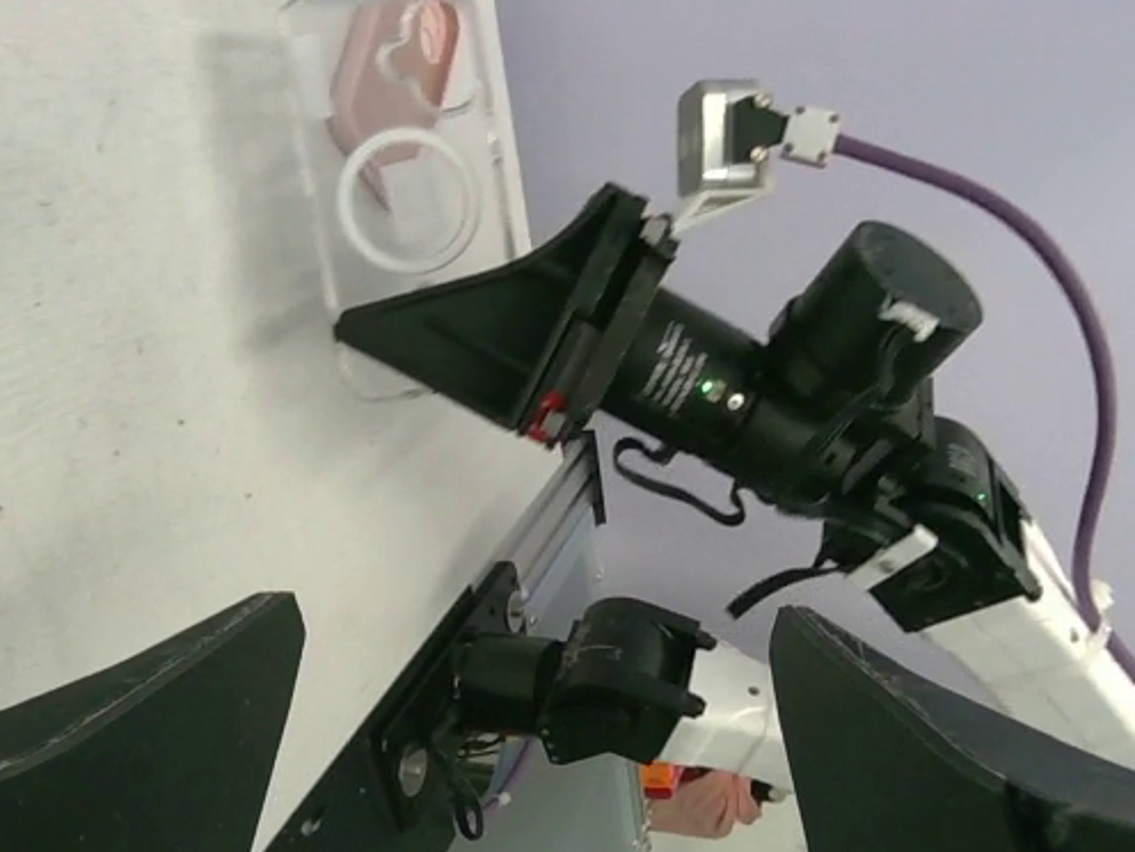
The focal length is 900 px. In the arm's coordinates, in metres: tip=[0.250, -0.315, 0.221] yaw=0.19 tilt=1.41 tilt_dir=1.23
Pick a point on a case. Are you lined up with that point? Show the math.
Case: pixel (397, 101)
Where the gripper would land if it went straight down: left of the image
Offset right in the image ~ 0.252 m
Offset up in the image ~ 0.278 m
Image right, in the arm's axes = (cos(yaw), sin(yaw)) = (cos(0.19), sin(0.19)) = (0.982, 0.189)
Image up, in the arm's axes = (-sin(yaw), cos(yaw)) = (-0.189, 0.982)
Move = offset right * image right + offset up * image up = 0.252 * (0.982, 0.189) + 0.278 * (-0.189, 0.982) = (0.195, 0.321) m
Goal = tip + move = (0.250, -0.315) + (0.195, 0.321) = (0.445, 0.006) m
Distance to move = sqrt(0.195**2 + 0.321**2) = 0.376 m
Lined up (within 0.02 m)? 0.376 >= 0.02, so no
